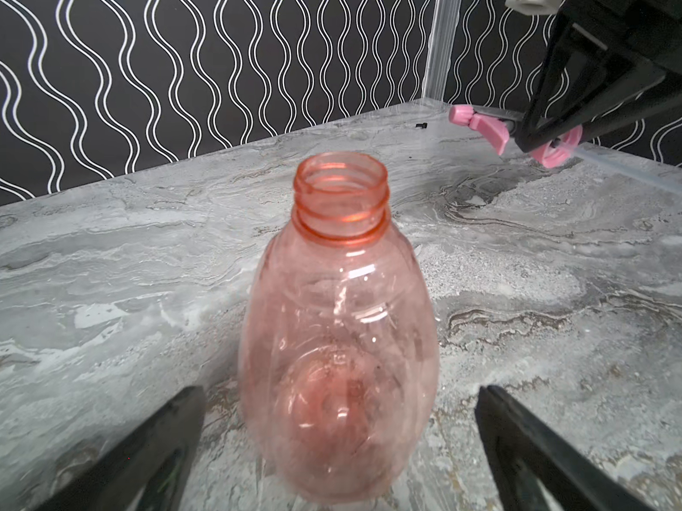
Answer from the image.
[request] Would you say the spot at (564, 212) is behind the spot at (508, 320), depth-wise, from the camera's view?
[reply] Yes
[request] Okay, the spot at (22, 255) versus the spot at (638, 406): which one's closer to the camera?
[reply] Going with the spot at (638, 406).
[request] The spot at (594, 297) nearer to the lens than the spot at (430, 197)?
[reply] Yes
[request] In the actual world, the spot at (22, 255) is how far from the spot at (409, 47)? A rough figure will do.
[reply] Close to 624mm.
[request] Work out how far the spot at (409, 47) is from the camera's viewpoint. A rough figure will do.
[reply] 538mm from the camera.
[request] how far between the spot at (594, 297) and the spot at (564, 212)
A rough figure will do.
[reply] It comes to 117mm.
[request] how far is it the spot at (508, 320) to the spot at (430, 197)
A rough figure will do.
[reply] They're about 158mm apart.
